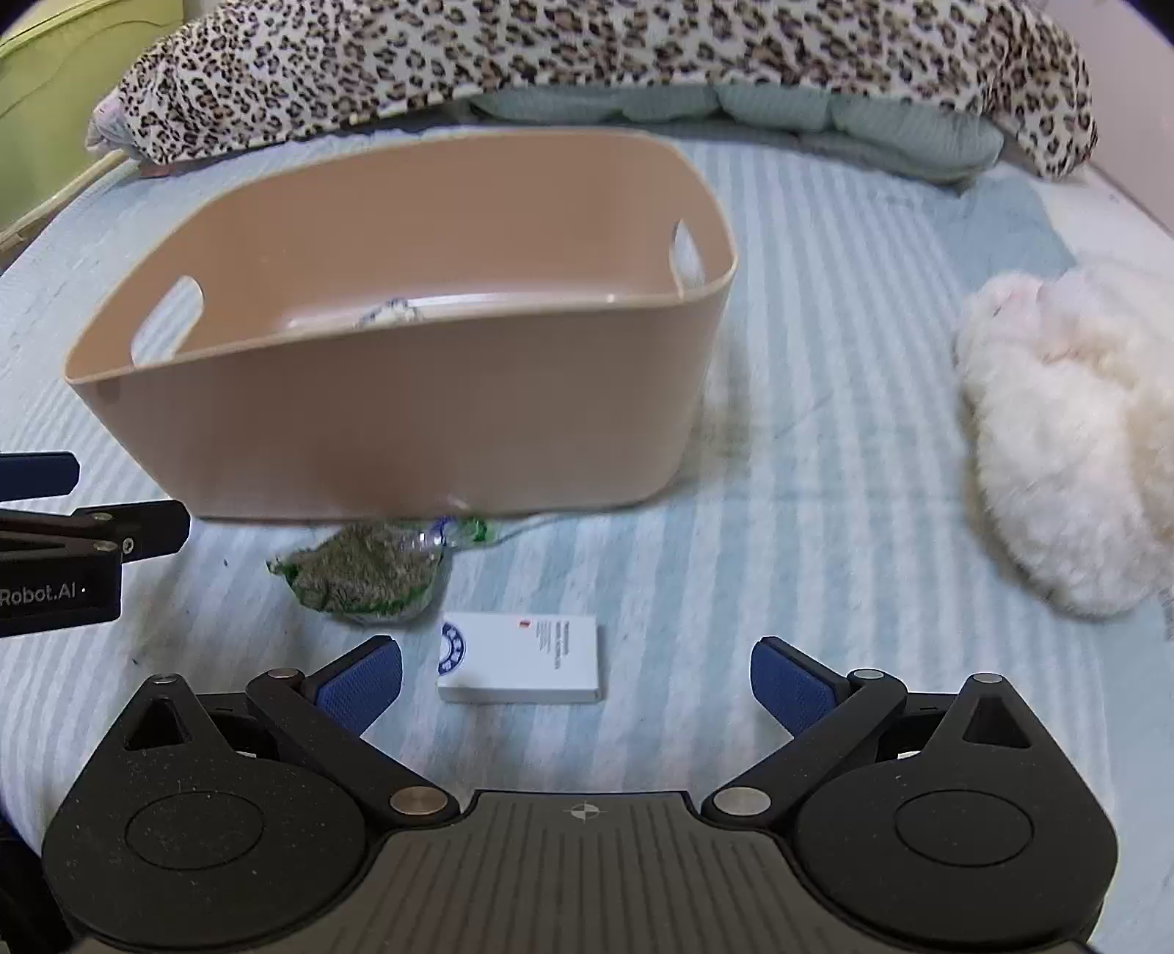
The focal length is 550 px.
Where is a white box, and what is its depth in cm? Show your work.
Position in the image: (520, 658)
Opposite edges: (440, 657), (599, 661)
Size in pixels = √((599 − 440)² + (661 − 657)²) = 159 px
Actual size ≈ 5.8 cm
Distance from the camera = focal length × actual size ÷ size in pixels = 550 × 5.8 ÷ 159 = 20.1 cm
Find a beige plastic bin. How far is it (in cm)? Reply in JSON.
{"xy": [410, 433], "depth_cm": 18.3}
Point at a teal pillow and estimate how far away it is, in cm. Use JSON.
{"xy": [734, 109], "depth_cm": 52.6}
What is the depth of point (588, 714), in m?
0.195
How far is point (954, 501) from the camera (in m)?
0.240
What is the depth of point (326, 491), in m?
0.212
